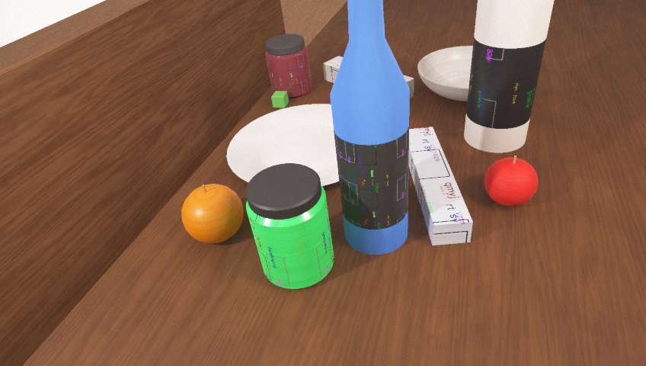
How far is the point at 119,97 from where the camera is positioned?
884mm

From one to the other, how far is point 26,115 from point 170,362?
1.696 ft

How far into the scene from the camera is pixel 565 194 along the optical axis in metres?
0.550

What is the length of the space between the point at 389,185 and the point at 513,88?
25.4 cm

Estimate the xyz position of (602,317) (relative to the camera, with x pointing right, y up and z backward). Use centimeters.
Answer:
(26.2, -12.6, -41.2)

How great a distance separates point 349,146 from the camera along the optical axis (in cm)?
42.3

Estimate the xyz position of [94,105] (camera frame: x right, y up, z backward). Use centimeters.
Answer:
(-43.2, 14.6, -82.8)

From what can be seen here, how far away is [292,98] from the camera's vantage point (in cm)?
84.3

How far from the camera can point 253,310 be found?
0.461 meters

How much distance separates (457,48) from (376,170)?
0.514 m

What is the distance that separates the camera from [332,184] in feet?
2.022

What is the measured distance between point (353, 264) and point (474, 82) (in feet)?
1.004

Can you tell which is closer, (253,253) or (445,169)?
(253,253)

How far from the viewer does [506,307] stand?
0.431 meters

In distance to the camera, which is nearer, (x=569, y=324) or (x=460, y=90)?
(x=569, y=324)

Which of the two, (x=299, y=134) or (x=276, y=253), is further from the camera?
(x=299, y=134)

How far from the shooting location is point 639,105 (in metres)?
0.692
